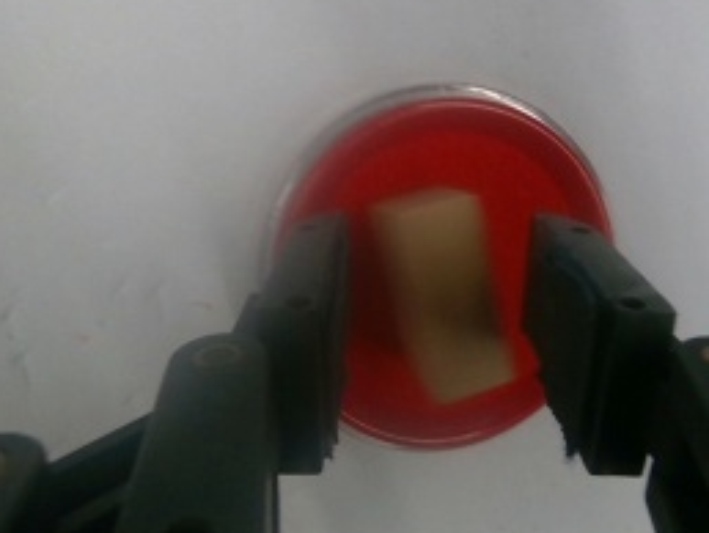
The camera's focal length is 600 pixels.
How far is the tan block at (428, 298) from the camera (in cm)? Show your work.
Actual span ≈ 1.7 cm
Edges: (394, 307), (491, 284)
Span in the image = √((491 − 394)² + (307 − 284)²) = 100 px
Depth = focal length × actual span / span in the image = 600 × 1.7 / 100 = 10.2 cm
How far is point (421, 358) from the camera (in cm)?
10.4
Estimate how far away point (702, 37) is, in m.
0.147
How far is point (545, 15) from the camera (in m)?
0.137
